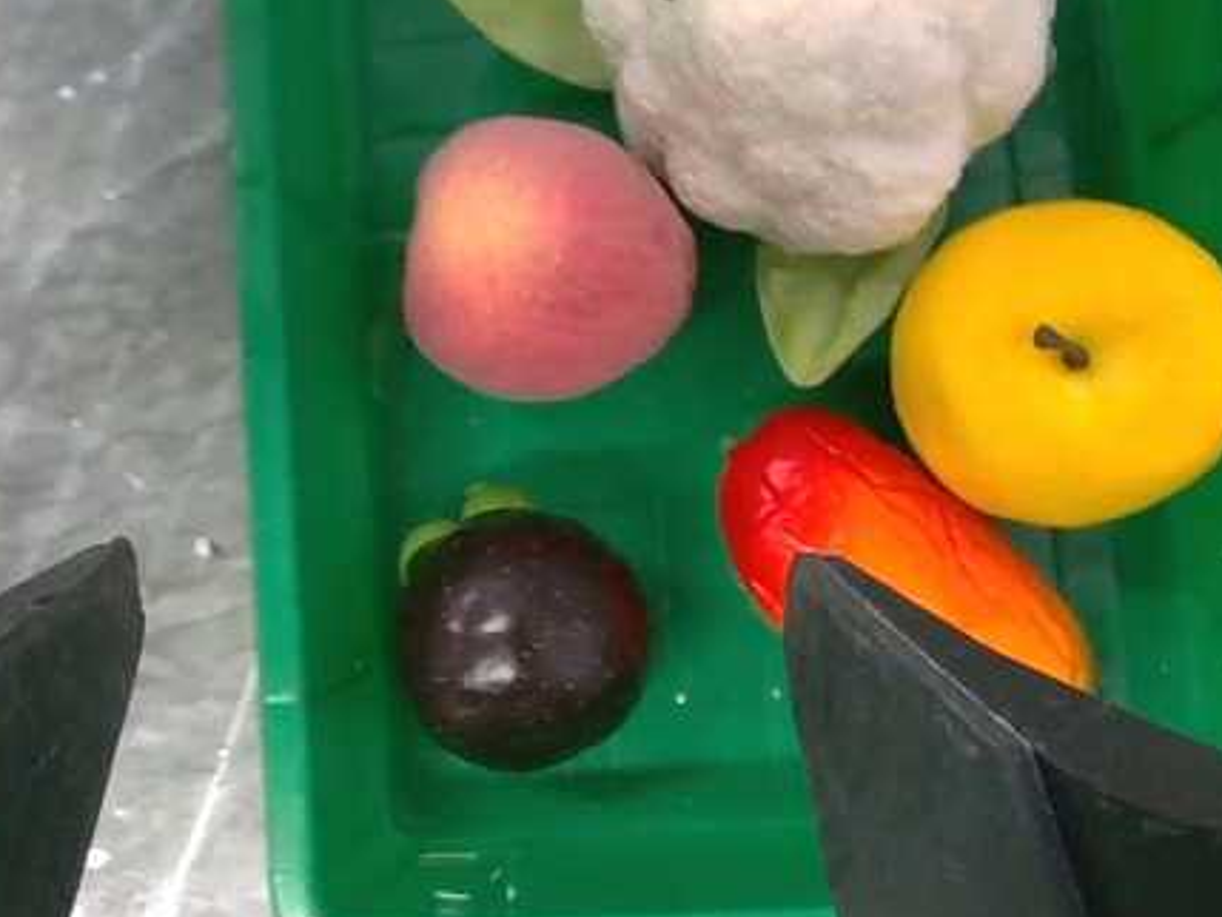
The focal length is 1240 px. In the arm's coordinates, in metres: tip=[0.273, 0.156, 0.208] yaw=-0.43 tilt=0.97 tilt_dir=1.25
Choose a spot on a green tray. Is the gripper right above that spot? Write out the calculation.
Green tray: at (277, 314)
Going straight down, the gripper lands at: (580, 558)
Error right in the image ≈ -0.071 m
Error up in the image ≈ 0.058 m
Image right, in the arm's axes = (cos(yaw), sin(yaw)) = (cos(-0.43), sin(-0.43)) = (0.909, -0.417)
Image up, in the arm's axes = (-sin(yaw), cos(yaw)) = (0.417, 0.909)
Move = error right × image right + error up × image up = -0.071 × (0.909, -0.417) + 0.058 × (0.417, 0.909) = (-0.040, 0.082) m
Goal = tip + move = (0.273, 0.156) + (-0.040, 0.082) = (0.233, 0.238) m
Length of the move = √((-0.040)² + 0.082²) = 0.091 m
Lined up (within 0.02 m)? 0.091 ≥ 0.02, so no
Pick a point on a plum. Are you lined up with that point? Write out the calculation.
Plum: at (517, 636)
Going straight down, the gripper lands at: (580, 558)
Error right in the image ≈ -0.014 m
Error up in the image ≈ -0.018 m
Image right, in the arm's axes = (cos(yaw), sin(yaw)) = (cos(-0.43), sin(-0.43)) = (0.909, -0.417)
Image up, in the arm's axes = (-sin(yaw), cos(yaw)) = (0.417, 0.909)
Move = error right × image right + error up × image up = -0.014 × (0.909, -0.417) + (-0.018) × (0.417, 0.909) = (-0.020, -0.011) m
Goal = tip + move = (0.273, 0.156) + (-0.020, -0.011) = (0.253, 0.145) m
Length of the move = √((-0.020)² + (-0.011)²) = 0.023 m
Lined up (within 0.02 m)? 0.023 ≥ 0.02, so no
